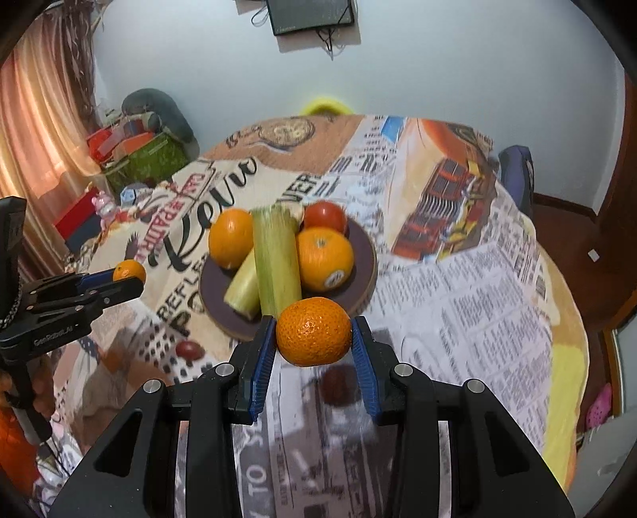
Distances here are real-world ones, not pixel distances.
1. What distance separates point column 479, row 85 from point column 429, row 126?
913 mm
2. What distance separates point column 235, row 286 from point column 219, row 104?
1457 mm
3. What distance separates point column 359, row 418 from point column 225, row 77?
1569 mm
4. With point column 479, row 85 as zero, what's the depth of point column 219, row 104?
413 mm
